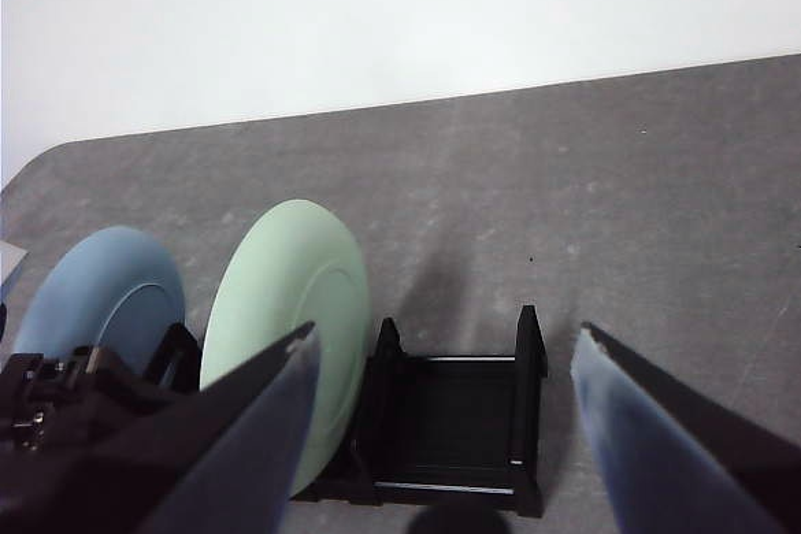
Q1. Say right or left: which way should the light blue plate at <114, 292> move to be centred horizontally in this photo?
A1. right

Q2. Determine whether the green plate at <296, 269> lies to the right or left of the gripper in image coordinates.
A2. left

